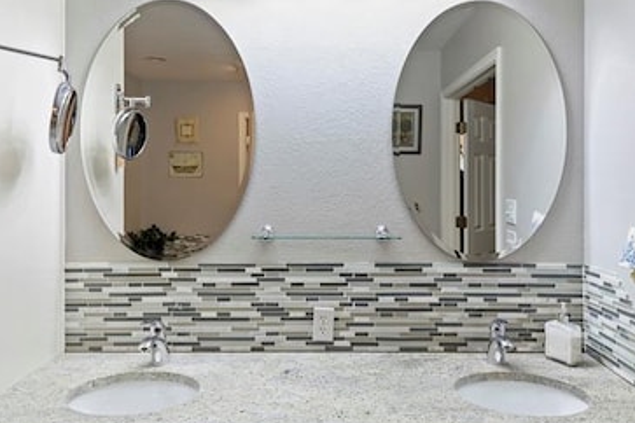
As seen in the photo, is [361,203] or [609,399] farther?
[361,203]

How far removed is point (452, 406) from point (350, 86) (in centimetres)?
101

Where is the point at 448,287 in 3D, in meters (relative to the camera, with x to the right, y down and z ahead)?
(0.43, 0.24, 2.10)

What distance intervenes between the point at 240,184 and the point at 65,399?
80cm

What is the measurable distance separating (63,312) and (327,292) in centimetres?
85

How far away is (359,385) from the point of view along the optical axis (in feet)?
5.93

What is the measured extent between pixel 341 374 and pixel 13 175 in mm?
1080

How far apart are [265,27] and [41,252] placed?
98 cm

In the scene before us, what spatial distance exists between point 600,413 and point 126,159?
1.53 m

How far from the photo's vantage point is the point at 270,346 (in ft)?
6.90

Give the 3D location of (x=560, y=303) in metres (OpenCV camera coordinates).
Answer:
(0.79, 0.30, 2.10)

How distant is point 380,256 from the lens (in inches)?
83.0

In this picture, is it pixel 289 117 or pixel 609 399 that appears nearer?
pixel 609 399

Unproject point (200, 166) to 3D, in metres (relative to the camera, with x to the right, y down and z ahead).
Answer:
(-0.38, -0.15, 2.07)

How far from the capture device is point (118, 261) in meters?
2.10

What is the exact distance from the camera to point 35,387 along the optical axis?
5.81 ft

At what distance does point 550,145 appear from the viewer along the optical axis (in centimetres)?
207

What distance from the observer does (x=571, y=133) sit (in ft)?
6.81

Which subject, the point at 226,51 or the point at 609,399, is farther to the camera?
the point at 226,51

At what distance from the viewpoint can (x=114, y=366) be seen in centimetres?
197

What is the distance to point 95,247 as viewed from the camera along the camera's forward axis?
2103 millimetres
